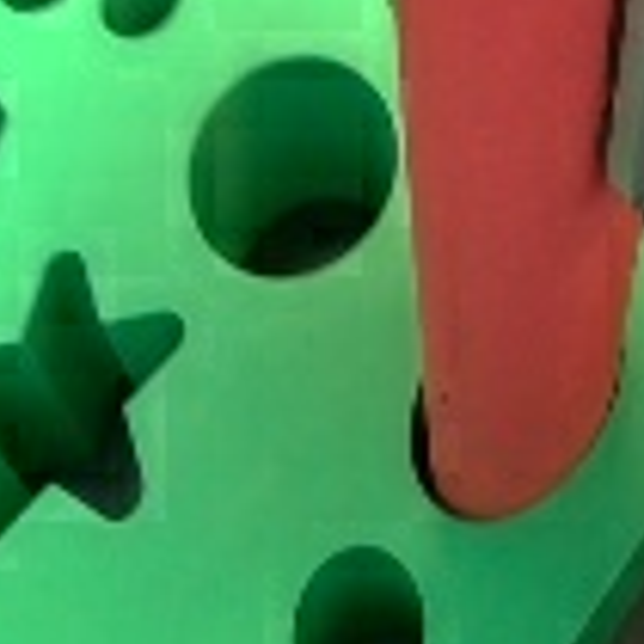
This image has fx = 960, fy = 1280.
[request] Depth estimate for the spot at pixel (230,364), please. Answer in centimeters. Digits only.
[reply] 22.7
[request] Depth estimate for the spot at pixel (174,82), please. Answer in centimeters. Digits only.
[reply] 26.1
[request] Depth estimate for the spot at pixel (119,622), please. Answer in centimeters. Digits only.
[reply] 20.9
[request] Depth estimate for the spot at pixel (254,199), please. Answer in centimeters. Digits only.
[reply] 28.7
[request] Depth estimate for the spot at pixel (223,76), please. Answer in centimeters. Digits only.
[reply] 25.9
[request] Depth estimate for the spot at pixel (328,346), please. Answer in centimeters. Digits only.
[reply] 22.4
